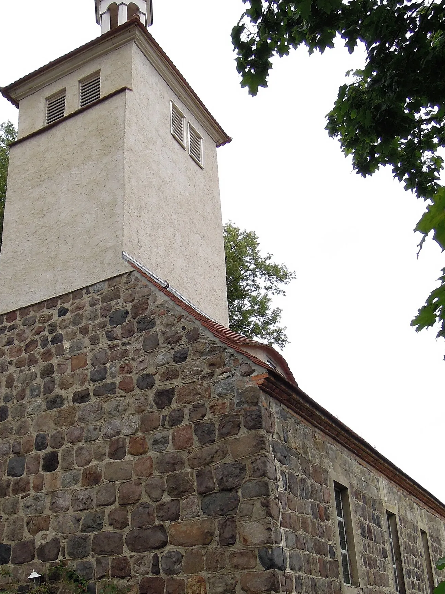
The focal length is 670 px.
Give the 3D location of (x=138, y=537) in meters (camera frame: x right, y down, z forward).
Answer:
(-1.02, 2.93, 7.90)

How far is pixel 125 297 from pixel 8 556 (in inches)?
156

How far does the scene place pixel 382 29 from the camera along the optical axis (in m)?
6.19

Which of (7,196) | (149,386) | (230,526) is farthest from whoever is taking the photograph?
(7,196)

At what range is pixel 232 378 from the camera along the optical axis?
8.08 meters

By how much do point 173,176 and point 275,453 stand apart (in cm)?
657

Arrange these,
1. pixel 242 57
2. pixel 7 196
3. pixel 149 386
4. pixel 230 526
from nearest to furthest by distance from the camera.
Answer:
pixel 242 57, pixel 230 526, pixel 149 386, pixel 7 196

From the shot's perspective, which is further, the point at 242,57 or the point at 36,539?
the point at 36,539

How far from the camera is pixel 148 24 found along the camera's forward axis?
16.2 meters

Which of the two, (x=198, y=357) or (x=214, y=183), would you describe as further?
(x=214, y=183)

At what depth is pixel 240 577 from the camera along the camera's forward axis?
278 inches

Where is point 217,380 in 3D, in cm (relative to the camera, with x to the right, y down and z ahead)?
(-6, 103, 818)

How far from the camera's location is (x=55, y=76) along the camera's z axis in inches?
519

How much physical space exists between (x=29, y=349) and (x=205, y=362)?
335 centimetres

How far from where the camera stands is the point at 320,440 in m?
9.52

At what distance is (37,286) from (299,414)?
4.79 meters

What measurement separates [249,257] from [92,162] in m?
10.2

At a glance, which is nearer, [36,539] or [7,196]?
[36,539]

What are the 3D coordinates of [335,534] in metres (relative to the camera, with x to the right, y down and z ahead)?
(1.59, 3.32, 9.24)

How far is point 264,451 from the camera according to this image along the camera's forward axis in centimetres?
754

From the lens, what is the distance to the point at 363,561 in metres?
10.2

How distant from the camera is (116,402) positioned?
8902mm

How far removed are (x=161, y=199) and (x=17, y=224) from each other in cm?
262
